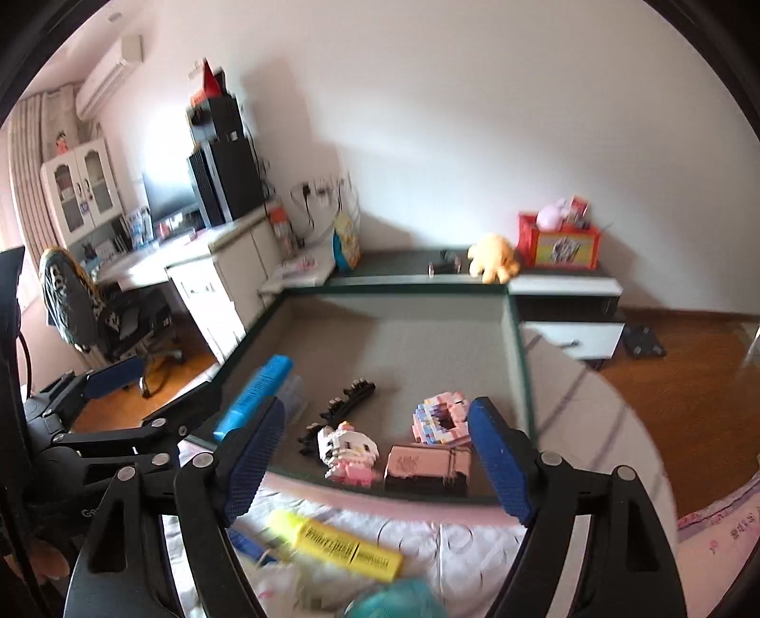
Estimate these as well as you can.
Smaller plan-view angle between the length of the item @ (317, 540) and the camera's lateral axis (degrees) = 18
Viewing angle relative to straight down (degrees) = 55
